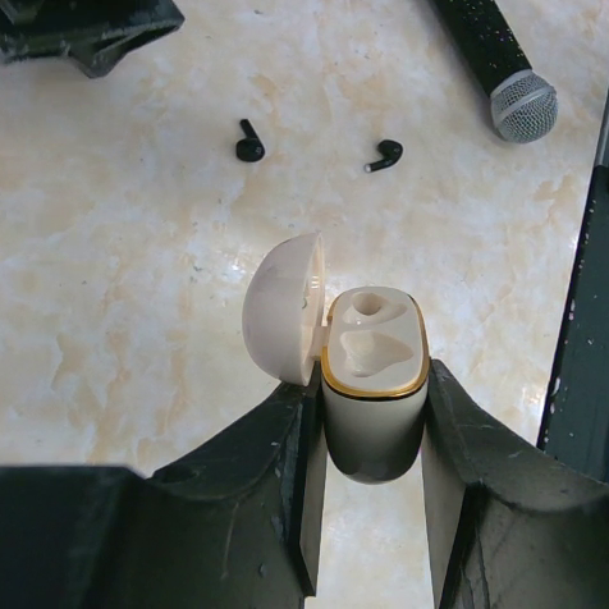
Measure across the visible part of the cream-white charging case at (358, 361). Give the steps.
Physical span ≈ 5.1 cm
Opposite edges: (271, 250), (420, 440)
Span in the image = √((420 − 271)² + (440 − 250)²) = 241 px
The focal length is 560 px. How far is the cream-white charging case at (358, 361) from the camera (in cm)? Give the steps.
Distance from the camera = focal length × physical span ÷ span in the image = 560 × 5.1 ÷ 241 = 11.9 cm
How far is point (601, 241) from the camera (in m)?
0.47
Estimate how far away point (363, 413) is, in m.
0.11
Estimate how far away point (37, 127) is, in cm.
31.2
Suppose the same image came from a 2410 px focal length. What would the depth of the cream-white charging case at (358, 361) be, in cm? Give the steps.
Distance from the camera = focal length × physical span ÷ span in the image = 2410 × 5.1 ÷ 241 = 51.0 cm
